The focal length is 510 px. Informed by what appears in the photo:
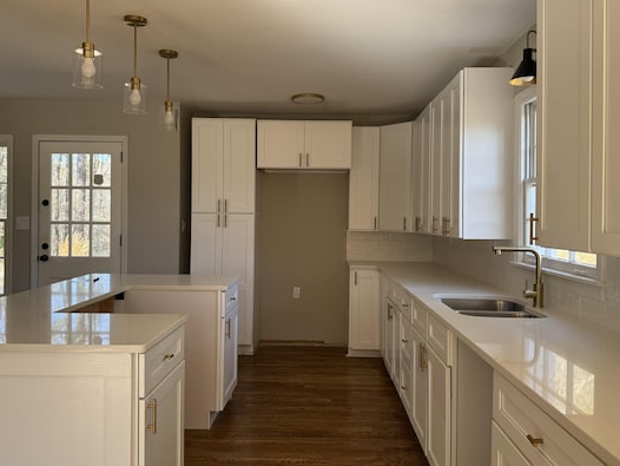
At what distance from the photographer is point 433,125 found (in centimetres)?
379

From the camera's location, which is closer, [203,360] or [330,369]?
[203,360]

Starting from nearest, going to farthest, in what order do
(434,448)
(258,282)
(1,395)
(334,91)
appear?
1. (1,395)
2. (434,448)
3. (334,91)
4. (258,282)

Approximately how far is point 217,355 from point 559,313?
1.97 m

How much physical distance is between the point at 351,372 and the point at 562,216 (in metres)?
3.06

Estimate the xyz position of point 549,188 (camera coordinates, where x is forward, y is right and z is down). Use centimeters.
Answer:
(187, 88, -16)

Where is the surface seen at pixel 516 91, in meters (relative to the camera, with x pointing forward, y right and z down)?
(2.92, 1.19, -0.81)

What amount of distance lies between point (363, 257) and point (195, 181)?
1.85 meters

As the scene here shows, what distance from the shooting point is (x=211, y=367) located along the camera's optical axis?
3257mm

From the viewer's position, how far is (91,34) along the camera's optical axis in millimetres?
3080

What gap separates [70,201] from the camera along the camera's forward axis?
4927 millimetres

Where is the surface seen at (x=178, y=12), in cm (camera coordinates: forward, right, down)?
(270, -70, -117)

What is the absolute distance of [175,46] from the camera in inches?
128

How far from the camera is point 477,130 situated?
298 centimetres

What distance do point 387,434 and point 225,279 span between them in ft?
4.75

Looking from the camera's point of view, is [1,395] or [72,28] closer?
[1,395]

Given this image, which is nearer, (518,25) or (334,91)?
(518,25)

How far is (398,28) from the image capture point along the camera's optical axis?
2892mm

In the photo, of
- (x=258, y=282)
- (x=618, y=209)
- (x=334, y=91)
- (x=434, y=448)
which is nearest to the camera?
(x=618, y=209)

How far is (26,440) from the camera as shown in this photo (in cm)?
179

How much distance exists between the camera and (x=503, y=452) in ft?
5.30

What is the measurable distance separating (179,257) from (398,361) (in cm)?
236

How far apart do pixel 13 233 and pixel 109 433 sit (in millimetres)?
3867
